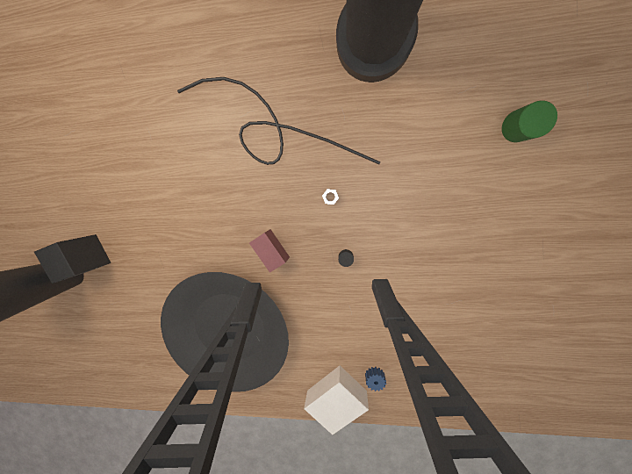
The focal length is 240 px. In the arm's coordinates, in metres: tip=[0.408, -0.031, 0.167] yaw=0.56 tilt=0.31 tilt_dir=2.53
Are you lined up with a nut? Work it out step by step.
Nut: pixel (325, 197)
Spot straight below the gripper: (332, 227)
Error right in the image ~ -0.009 m
Error up in the image ~ 0.044 m
Image right, in the arm's axes = (cos(yaw), sin(yaw)) = (cos(0.56), sin(0.56)) = (0.847, 0.531)
Image up, in the arm's axes = (-sin(yaw), cos(yaw)) = (-0.531, 0.847)
Move = error right * image right + error up * image up = -0.009 * (0.847, 0.531) + 0.044 * (-0.531, 0.847) = (-0.031, 0.032) m
Goal = tip + move = (0.408, -0.031) + (-0.031, 0.032) = (0.377, 0.001) m
Distance to move = sqrt((-0.031)**2 + 0.032**2) = 0.045 m
Lined up (within 0.02 m)? 0.045 >= 0.02, so no
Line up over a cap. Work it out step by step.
Cap: pixel (346, 258)
Spot straight below the gripper: (332, 227)
Error right in the image ~ 0.019 m
Error up in the image ~ -0.041 m
Image right, in the arm's axes = (cos(yaw), sin(yaw)) = (cos(0.56), sin(0.56)) = (0.847, 0.531)
Image up, in the arm's axes = (-sin(yaw), cos(yaw)) = (-0.531, 0.847)
Move = error right * image right + error up * image up = 0.019 * (0.847, 0.531) + (-0.041) * (-0.531, 0.847) = (0.038, -0.025) m
Goal = tip + move = (0.408, -0.031) + (0.038, -0.025) = (0.446, -0.056) m
Distance to move = sqrt(0.038**2 + (-0.025)**2) = 0.045 m
Lined up already (within 0.02 m)? 0.045 >= 0.02, so no
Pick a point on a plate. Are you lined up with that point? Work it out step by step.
Plate: pixel (206, 315)
Spot straight below the gripper: (332, 227)
Error right in the image ~ -0.206 m
Error up in the image ~ -0.142 m
Image right, in the arm's axes = (cos(yaw), sin(yaw)) = (cos(0.56), sin(0.56)) = (0.847, 0.531)
Image up, in the arm's axes = (-sin(yaw), cos(yaw)) = (-0.531, 0.847)
Move = error right * image right + error up * image up = -0.206 * (0.847, 0.531) + (-0.142) * (-0.531, 0.847) = (-0.099, -0.230) m
Goal = tip + move = (0.408, -0.031) + (-0.099, -0.230) = (0.309, -0.261) m
Distance to move = sqrt((-0.099)**2 + (-0.230)**2) = 0.250 m
Lined up (within 0.02 m)? 0.250 >= 0.02, so no
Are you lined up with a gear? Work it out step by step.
Gear: pixel (375, 378)
Spot straight below the gripper: (332, 227)
Error right in the image ~ 0.062 m
Error up in the image ~ -0.230 m
Image right, in the arm's axes = (cos(yaw), sin(yaw)) = (cos(0.56), sin(0.56)) = (0.847, 0.531)
Image up, in the arm's axes = (-sin(yaw), cos(yaw)) = (-0.531, 0.847)
Move = error right * image right + error up * image up = 0.062 * (0.847, 0.531) + (-0.230) * (-0.531, 0.847) = (0.175, -0.162) m
Goal = tip + move = (0.408, -0.031) + (0.175, -0.162) = (0.583, -0.193) m
Distance to move = sqrt(0.175**2 + (-0.162)**2) = 0.238 m
Lined up (within 0.02 m)? 0.238 >= 0.02, so no
